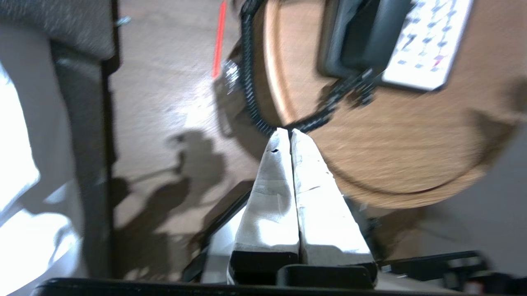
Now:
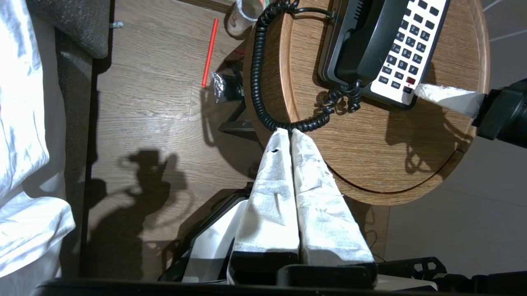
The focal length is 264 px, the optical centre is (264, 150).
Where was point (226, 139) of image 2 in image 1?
[242, 130]
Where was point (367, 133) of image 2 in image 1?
[382, 126]
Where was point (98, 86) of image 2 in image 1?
[109, 87]
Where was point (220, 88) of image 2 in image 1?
[233, 76]
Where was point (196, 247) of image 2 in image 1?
[215, 243]
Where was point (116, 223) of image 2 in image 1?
[142, 218]
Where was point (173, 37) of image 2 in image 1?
[180, 27]
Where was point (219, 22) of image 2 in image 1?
[226, 7]
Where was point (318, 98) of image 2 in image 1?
[319, 93]
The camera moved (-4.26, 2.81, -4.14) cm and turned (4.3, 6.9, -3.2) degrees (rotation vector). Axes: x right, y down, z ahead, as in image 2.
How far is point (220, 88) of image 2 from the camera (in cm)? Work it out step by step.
In image 1: (233, 76)
Lens distortion: small
Without the rotation = (233, 76) rotated by (-4.3, -6.9, 3.2) degrees = (205, 93)
Parallax in x = 205 - 220 = -15 px
Pixels from centre = 205 - 264 = -59 px
Depth = (focal length * move right - pixels from centre * move ahead) / parallax = (264 * (-4.26) - (-59) * (-4.14)) / (-15) = (-1124.64 - 244.26) / (-15) = -1368.9 / (-15) = 91.3 cm
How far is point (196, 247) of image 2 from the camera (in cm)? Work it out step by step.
In image 1: (215, 243)
Lens distortion: small
Without the rotation = (215, 243) rotated by (-4.3, -6.9, 3.2) degrees = (173, 265)
Parallax in x = 173 - 196 = -23 px
Pixels from centre = 173 - 264 = -91 px
Depth = (focal length * move right - pixels from centre * move ahead) / parallax = (264 * (-4.26) - (-91) * (-4.14)) / (-23) = (-1124.64 - 376.74) / (-23) = -1501.38 / (-23) = 65.3 cm
